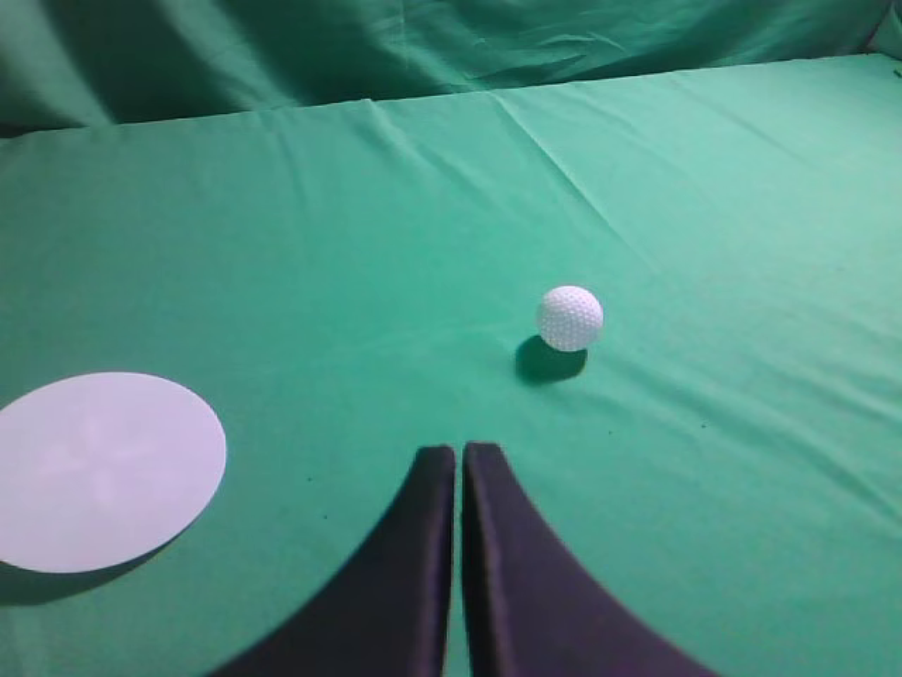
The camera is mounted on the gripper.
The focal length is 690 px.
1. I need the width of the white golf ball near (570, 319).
0.037 meters
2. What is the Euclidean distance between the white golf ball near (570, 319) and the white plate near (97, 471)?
0.256 meters
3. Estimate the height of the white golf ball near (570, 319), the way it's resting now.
0.039 meters
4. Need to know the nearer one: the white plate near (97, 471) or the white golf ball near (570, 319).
the white plate
